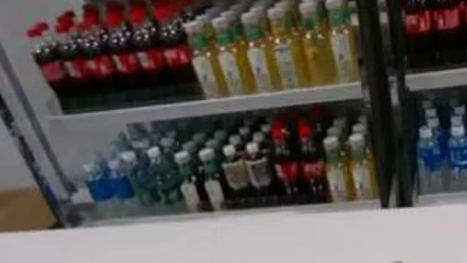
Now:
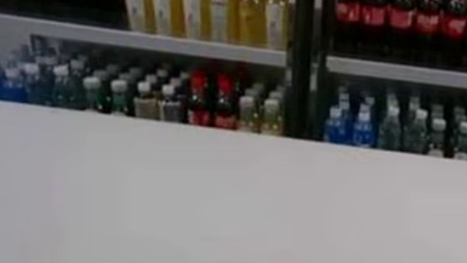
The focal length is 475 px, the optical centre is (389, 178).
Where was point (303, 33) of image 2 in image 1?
[373, 53]
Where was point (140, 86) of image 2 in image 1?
[226, 150]
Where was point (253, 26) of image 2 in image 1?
[321, 63]
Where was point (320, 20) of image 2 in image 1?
[389, 35]
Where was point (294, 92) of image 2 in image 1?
[377, 119]
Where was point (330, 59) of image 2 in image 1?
[409, 77]
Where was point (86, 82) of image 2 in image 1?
[177, 157]
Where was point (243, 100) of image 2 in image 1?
[327, 142]
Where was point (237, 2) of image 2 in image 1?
[301, 42]
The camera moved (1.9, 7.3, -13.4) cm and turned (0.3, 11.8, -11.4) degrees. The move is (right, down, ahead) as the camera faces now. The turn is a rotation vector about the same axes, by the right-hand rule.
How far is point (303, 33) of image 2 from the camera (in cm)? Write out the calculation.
Same point in image 1: (373, 53)
Lens distortion: small
Without the rotation = (373, 53) rotated by (-0.3, -11.8, 11.4) degrees = (299, 42)
Parallax in y = 42 − 33 = 9 px, too small to triangulate
Depth ≈ 116.7 cm
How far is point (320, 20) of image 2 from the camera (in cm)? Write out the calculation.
Same point in image 1: (389, 35)
Lens distortion: small
Without the rotation = (389, 35) rotated by (-0.3, -11.8, 11.4) degrees = (319, 29)
Parallax in y = 29 − 20 = 9 px, too small to triangulate
Depth ≈ 116.3 cm
